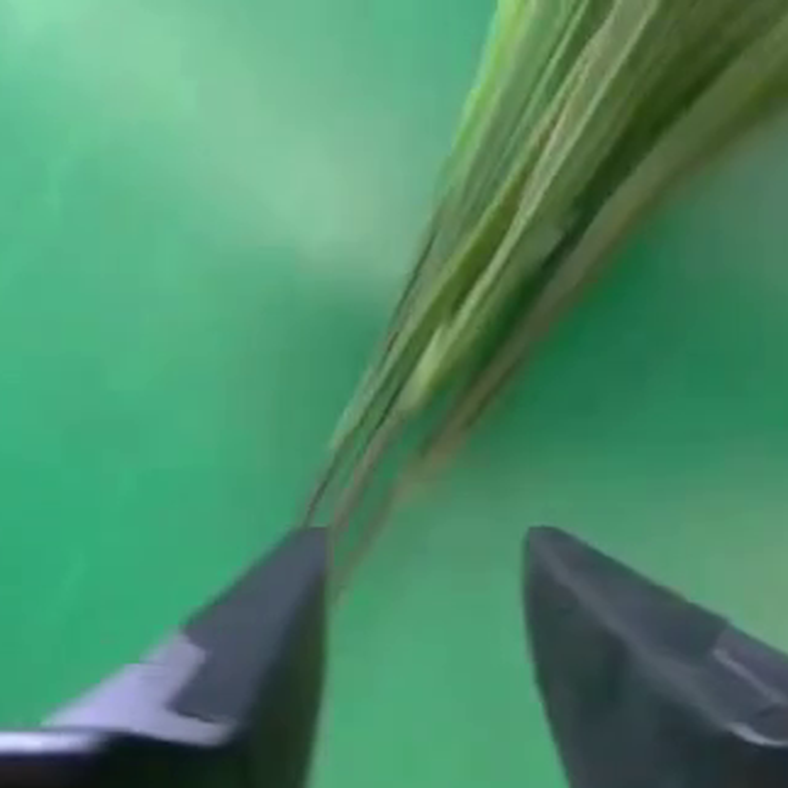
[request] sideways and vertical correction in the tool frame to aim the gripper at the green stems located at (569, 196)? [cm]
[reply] right 2.4 cm and up 4.6 cm
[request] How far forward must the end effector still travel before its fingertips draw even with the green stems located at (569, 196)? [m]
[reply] 0.045 m
